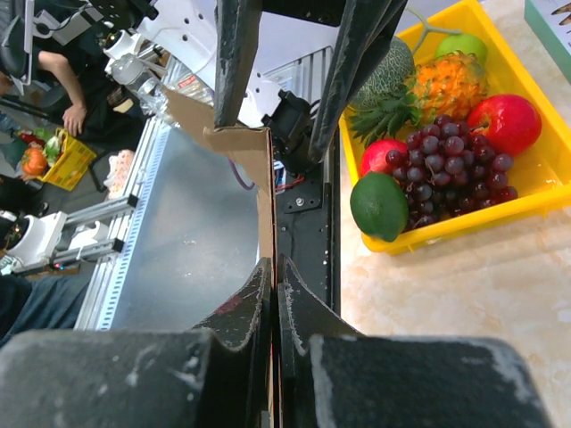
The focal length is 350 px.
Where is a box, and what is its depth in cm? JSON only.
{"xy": [540, 176], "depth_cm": 42.4}
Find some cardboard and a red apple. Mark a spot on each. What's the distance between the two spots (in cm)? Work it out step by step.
Cardboard: at (246, 146), depth ≈ 12.0 cm
Red apple: at (508, 119), depth ≈ 39.3 cm
Offset across the image ≈ 28.1 cm
Depth offset = 39.3 − 12.0 = 27.3 cm
Distance = √(offset across the image² + depth offset²) = √(28.1² + 27.3²) = 39.2 cm
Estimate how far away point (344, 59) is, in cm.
11.6
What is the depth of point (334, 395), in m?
0.031
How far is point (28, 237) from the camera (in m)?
0.888
